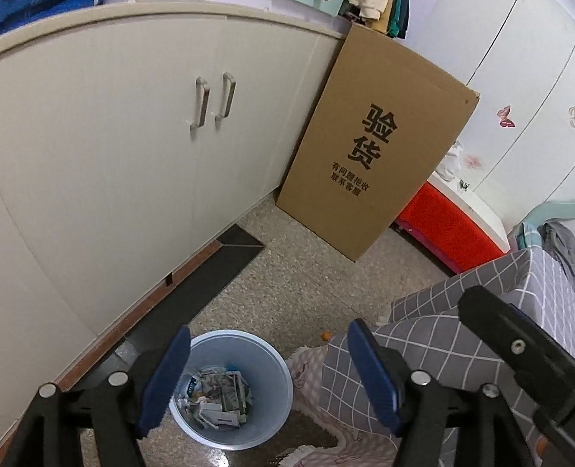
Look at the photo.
sensor-to-surface at x=72, y=98 distance (inches): 8.0
relative depth the surface at x=241, y=141 wrt the surface at x=74, y=285 (inches): 10.3
range to the surface at x=160, y=341 (inches): 26.1
